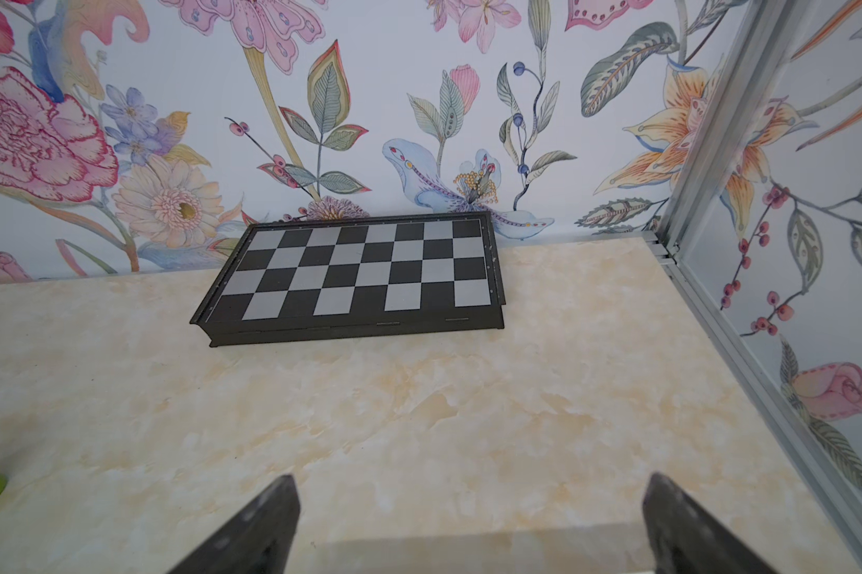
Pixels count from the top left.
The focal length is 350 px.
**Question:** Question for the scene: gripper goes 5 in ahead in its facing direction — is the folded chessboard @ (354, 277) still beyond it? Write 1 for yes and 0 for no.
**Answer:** 1

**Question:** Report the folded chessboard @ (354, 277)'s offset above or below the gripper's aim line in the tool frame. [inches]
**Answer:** 2.6 in down

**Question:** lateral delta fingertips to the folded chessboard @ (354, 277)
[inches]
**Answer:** 5.2 in to the left

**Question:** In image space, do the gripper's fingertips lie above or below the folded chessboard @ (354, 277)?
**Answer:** below

